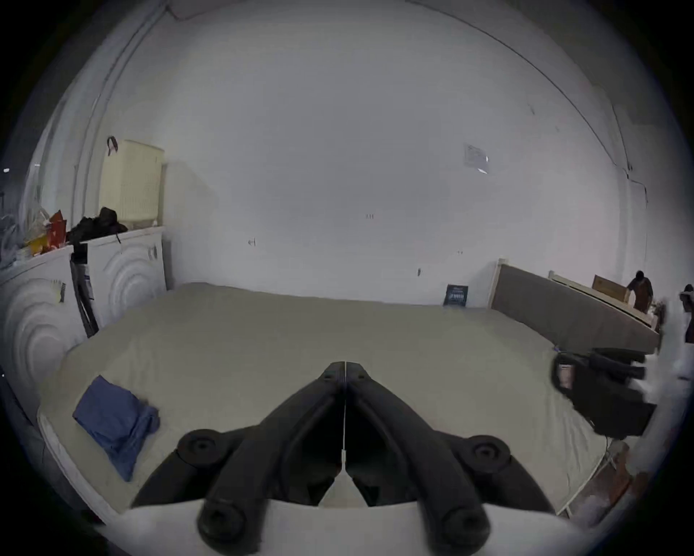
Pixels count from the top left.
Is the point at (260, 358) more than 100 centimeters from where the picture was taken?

nope

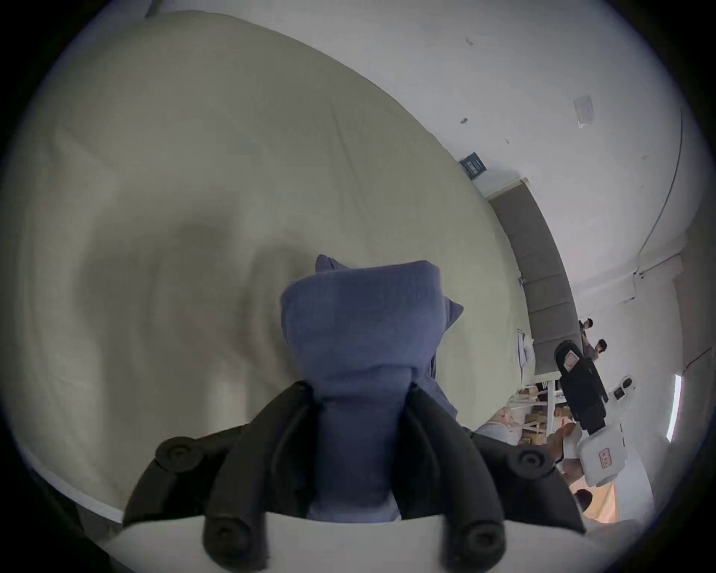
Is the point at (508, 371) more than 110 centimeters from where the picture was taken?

nope

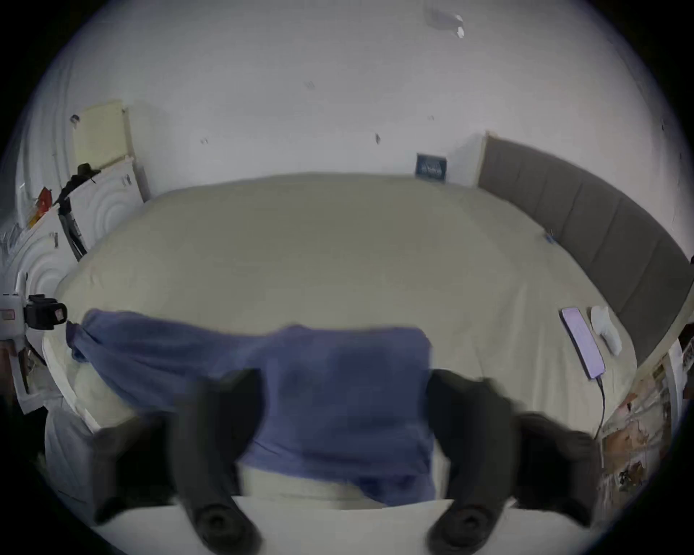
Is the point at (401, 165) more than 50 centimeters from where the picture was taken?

yep

